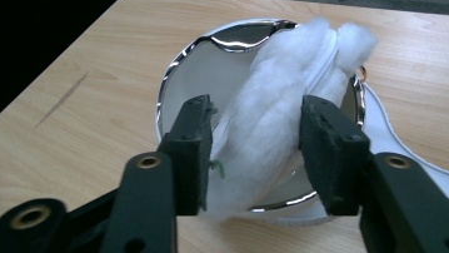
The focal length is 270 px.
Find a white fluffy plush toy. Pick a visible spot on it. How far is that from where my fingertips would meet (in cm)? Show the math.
Where the fingertips would meet: pixel (255, 123), depth ≈ 11.2 cm
White fluffy plush toy: pixel (309, 58), depth ≈ 11.7 cm
Ahead = object depth − fingertip depth = 11.7 − 11.2 = 0.5 cm
Right of the fingertips ≈ 2.4 cm
Down from the fingertips ≈ -2.8 cm
Distance = √(ahead² + right² + down²) = √(0.5² + 2.4² + (-2.8)²) = 3.7 cm
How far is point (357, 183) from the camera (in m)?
0.073
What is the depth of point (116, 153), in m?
0.274
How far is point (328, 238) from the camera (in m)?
0.197
